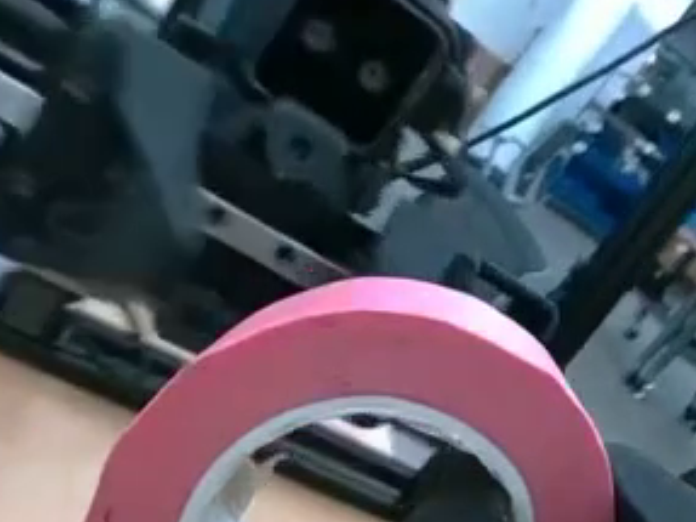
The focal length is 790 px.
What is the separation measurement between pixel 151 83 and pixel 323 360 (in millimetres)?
114

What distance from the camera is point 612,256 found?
0.60 metres

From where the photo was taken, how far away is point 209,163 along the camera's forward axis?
21.1 cm

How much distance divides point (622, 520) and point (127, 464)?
55 millimetres

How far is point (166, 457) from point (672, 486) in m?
0.06

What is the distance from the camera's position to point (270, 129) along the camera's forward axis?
0.711 ft

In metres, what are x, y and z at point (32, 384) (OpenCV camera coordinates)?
(-0.225, 0.091, 0.605)

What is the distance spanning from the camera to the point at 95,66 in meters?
0.18

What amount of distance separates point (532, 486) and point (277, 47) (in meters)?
0.17

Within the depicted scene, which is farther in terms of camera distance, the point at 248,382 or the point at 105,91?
the point at 105,91

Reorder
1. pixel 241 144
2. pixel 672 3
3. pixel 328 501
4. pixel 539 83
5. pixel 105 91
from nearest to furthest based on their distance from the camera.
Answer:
pixel 105 91 → pixel 241 144 → pixel 328 501 → pixel 672 3 → pixel 539 83

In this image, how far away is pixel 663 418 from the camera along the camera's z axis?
4283 millimetres

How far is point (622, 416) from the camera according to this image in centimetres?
395.0

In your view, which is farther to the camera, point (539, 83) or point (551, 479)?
point (539, 83)

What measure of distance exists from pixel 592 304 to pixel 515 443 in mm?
560

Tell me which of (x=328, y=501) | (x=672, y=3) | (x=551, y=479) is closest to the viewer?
(x=551, y=479)

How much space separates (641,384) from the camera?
4.60 m

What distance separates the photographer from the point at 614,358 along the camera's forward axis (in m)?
4.80

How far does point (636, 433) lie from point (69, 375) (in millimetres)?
3708

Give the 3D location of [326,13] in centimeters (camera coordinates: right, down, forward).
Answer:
(-0.5, -6.6, 22.2)

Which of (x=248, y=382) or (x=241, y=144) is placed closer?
(x=248, y=382)

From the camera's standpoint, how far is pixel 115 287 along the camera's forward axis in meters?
0.17

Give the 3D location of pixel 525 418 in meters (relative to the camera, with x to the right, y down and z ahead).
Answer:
(0.019, 0.017, 0.082)
